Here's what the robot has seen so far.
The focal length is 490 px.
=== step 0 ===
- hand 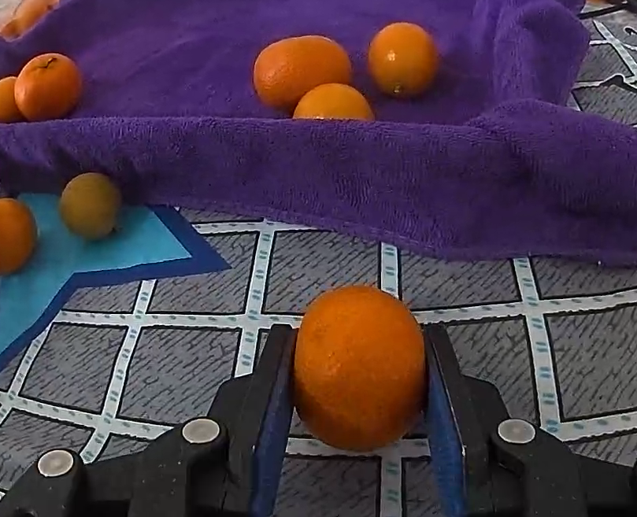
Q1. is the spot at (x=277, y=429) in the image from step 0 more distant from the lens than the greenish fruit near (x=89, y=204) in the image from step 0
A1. No

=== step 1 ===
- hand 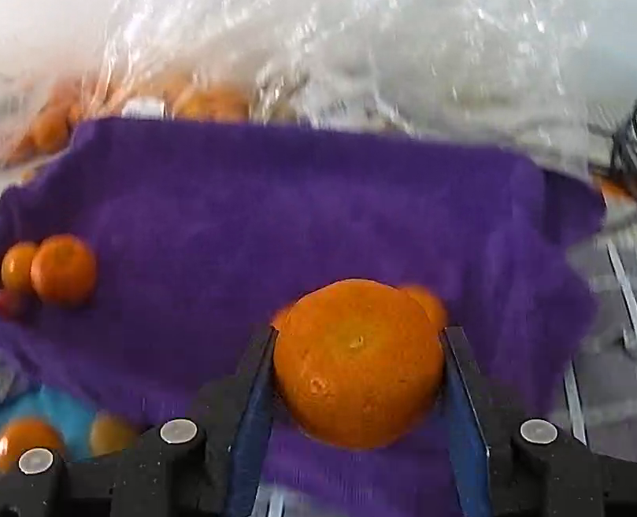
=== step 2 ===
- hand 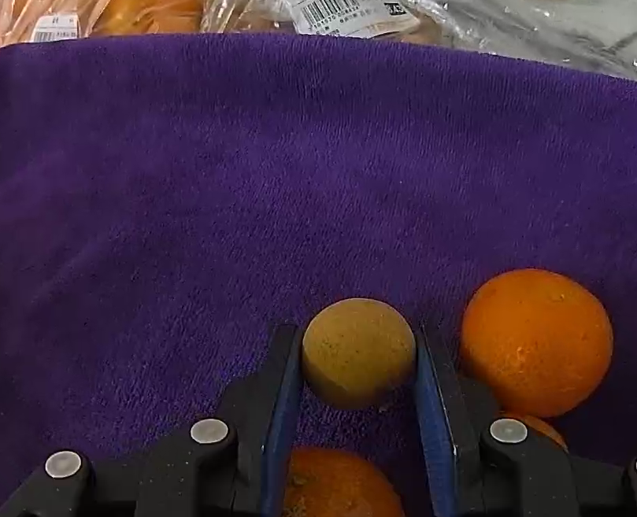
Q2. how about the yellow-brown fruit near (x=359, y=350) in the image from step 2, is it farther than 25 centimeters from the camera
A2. No

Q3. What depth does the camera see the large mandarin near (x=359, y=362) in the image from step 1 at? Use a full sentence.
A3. The large mandarin near (x=359, y=362) in the image from step 1 appears at a camera distance of 9.6 centimeters.

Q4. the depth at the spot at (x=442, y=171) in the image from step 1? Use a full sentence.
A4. Relative to the camera, the spot at (x=442, y=171) in the image from step 1 sits at a depth of 29.0 centimeters.

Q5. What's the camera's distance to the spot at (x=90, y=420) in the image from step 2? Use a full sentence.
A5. The picture puts the spot at (x=90, y=420) in the image from step 2 at a depth of 13.7 centimeters.

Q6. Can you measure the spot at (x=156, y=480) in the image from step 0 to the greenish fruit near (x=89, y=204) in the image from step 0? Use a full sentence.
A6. The real-world distance between the spot at (x=156, y=480) in the image from step 0 and the greenish fruit near (x=89, y=204) in the image from step 0 is approximately 13.5 centimeters.

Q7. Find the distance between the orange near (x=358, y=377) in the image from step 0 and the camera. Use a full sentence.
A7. Seen from the camera, the orange near (x=358, y=377) in the image from step 0 lies at a depth of 9.5 centimeters.

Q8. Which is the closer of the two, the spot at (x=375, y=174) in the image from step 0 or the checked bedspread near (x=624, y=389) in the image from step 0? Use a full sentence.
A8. Weighing the spot at (x=375, y=174) in the image from step 0 against the checked bedspread near (x=624, y=389) in the image from step 0 for camera distance, the nearer is the checked bedspread near (x=624, y=389) in the image from step 0.

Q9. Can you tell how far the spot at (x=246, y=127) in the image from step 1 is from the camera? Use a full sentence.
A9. The estimated depth of the spot at (x=246, y=127) in the image from step 1 from the camera is 33.1 centimeters.

